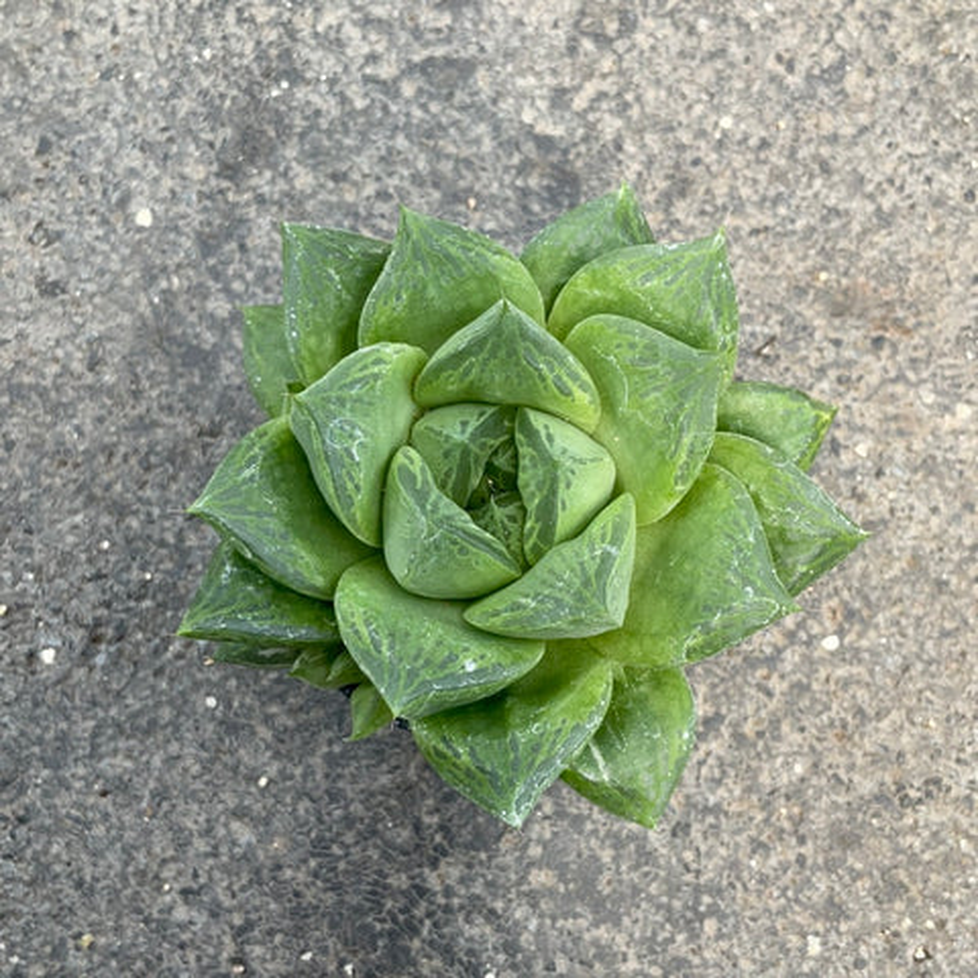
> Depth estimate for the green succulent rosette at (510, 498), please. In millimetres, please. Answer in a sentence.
From where the picture was taken, the green succulent rosette at (510, 498) is about 240 mm away.
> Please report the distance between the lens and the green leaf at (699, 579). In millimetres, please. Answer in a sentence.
The camera sees the green leaf at (699, 579) at a depth of 235 mm.
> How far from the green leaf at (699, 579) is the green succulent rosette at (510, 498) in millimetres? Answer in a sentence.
The vector from the green succulent rosette at (510, 498) to the green leaf at (699, 579) has a length of 29 mm.
